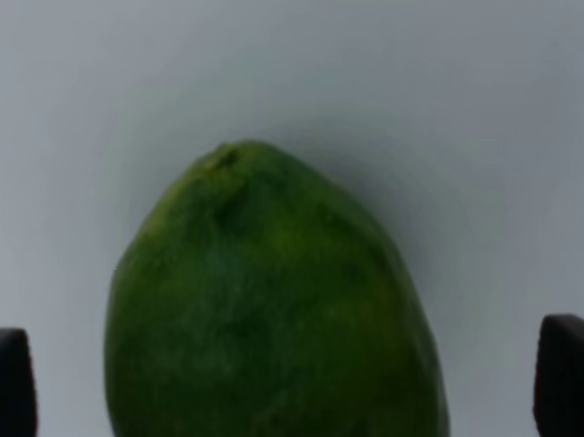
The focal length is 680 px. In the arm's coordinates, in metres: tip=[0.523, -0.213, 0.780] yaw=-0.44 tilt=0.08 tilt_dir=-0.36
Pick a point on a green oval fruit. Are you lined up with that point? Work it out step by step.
Green oval fruit: at (273, 304)
Spot straight below the gripper: (288, 358)
Offset right in the image: about -0.004 m
Offset up in the image: about 0.018 m
Image right, in the arm's axes = (cos(yaw), sin(yaw)) = (cos(-0.44), sin(-0.44)) = (0.905, -0.426)
Image up, in the arm's axes = (-sin(yaw), cos(yaw)) = (0.426, 0.905)
Move = offset right * image right + offset up * image up = -0.004 * (0.905, -0.426) + 0.018 * (0.426, 0.905) = (0.004, 0.018) m
New position = tip + move = (0.523, -0.213) + (0.004, 0.018) = (0.527, -0.195) m
Length of the move = sqrt(0.004^2 + 0.018^2) = 0.018 m
Lined up (within 0.02 m)? 0.018 < 0.02, so yes
